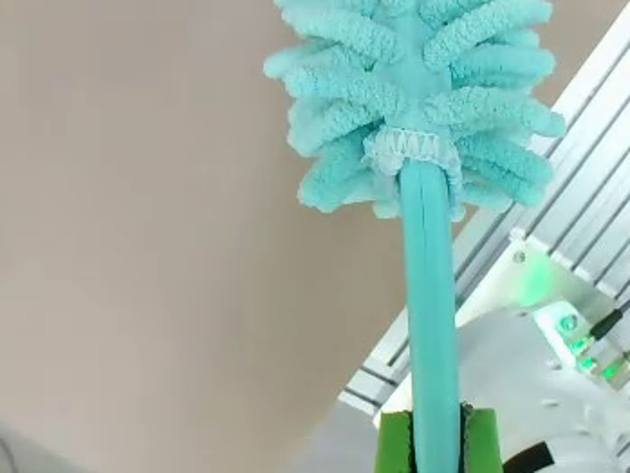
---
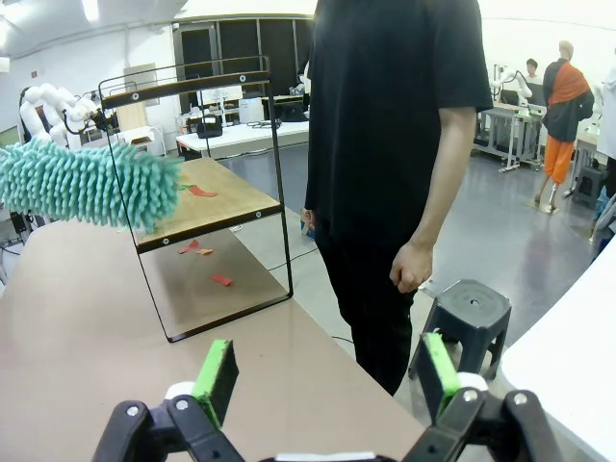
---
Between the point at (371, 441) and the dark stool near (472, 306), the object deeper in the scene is the dark stool near (472, 306).
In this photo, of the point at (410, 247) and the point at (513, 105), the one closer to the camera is the point at (410, 247).
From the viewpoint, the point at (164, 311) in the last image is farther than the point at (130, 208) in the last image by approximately 150 mm.
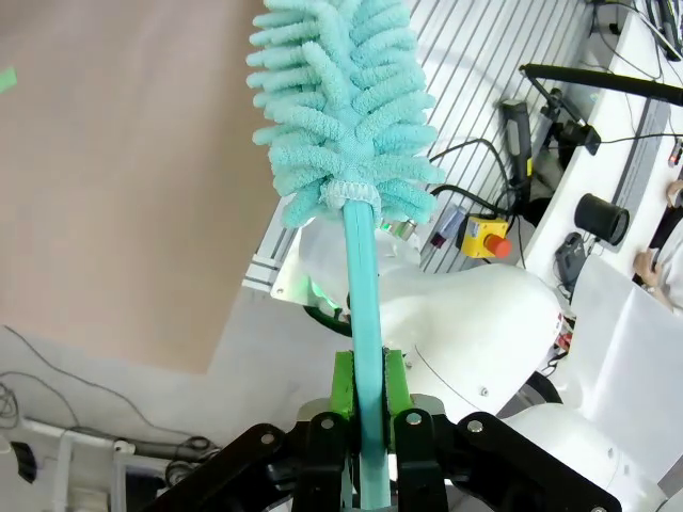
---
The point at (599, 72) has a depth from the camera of 394 mm.
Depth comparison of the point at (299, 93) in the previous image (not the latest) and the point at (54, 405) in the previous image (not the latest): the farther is the point at (299, 93) in the previous image (not the latest).
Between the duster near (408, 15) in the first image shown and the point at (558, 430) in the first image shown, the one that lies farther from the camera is the point at (558, 430) in the first image shown.
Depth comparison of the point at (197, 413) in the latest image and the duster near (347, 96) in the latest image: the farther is the point at (197, 413) in the latest image.
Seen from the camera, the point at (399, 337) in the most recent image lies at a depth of 401 mm.
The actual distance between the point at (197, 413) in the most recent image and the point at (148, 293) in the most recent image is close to 1435 mm.
